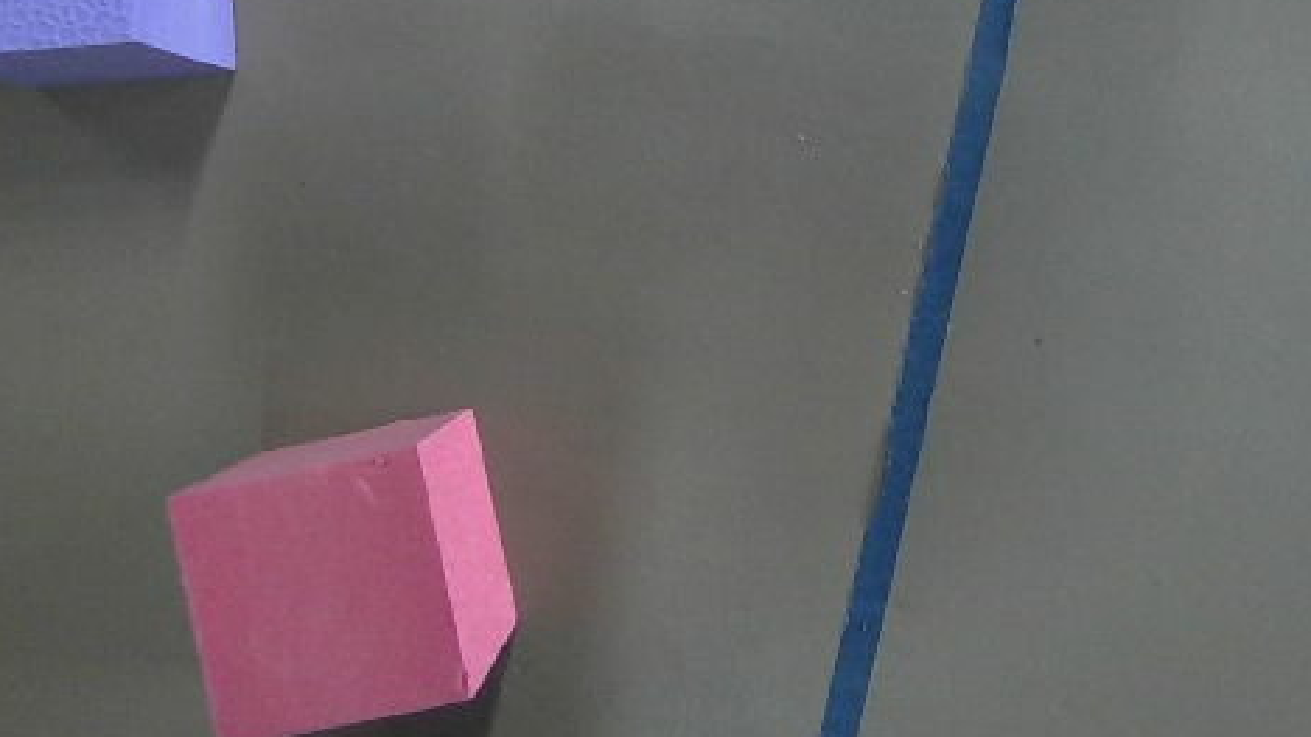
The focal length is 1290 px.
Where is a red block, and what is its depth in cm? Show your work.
Position in the image: (345, 587)
Edges: (193, 612), (500, 547)
Span in the image = sqrt((500 - 193)**2 + (612 - 547)**2) = 314 px
Actual span ~ 7.8 cm
Distance from the camera = focal length * actual span / span in the image = 1290 * 7.8 / 314 = 32.0 cm
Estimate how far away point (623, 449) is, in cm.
35.9
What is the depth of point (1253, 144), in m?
0.355
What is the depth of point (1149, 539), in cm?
35.3
